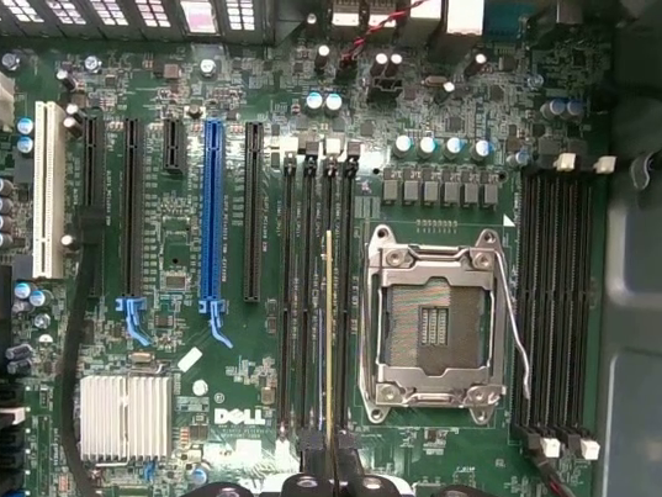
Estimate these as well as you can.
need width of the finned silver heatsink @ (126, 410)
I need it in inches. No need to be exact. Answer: Approx. 2 in.
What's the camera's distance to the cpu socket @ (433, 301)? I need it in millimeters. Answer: Approx. 251 mm.
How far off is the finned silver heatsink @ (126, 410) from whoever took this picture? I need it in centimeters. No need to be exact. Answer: Approx. 25 cm.
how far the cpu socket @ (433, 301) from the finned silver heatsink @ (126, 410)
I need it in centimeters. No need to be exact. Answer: Approx. 17 cm.
